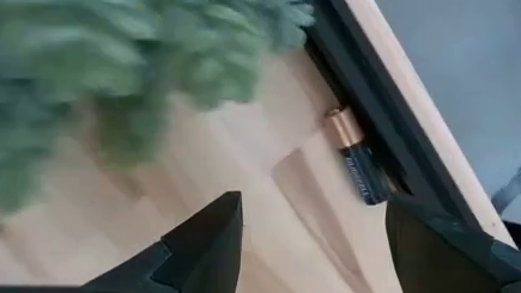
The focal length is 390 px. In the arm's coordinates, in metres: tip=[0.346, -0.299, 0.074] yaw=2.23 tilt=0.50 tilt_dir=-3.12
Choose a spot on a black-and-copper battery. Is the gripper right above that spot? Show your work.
Black-and-copper battery: at (340, 124)
Going straight down, the gripper lands at: (246, 187)
Offset right in the picture ≈ 0.045 m
Offset up in the picture ≈ 0.031 m
Picture right, in the arm's axes = (cos(yaw), sin(yaw)) = (cos(2.23), sin(2.23)) = (-0.612, 0.790)
Picture up, in the arm's axes = (-sin(yaw), cos(yaw)) = (-0.790, -0.612)
Move = offset right × picture right + offset up × picture up = 0.045 × (-0.612, 0.790) + 0.031 × (-0.790, -0.612) = (-0.052, 0.017) m
Target = tip + move = (0.346, -0.299) + (-0.052, 0.017) = (0.294, -0.282) m
Distance to move = √((-0.052)² + 0.017²) = 0.055 m
Lined up (within 0.02 m)? 0.055 ≥ 0.02, so no
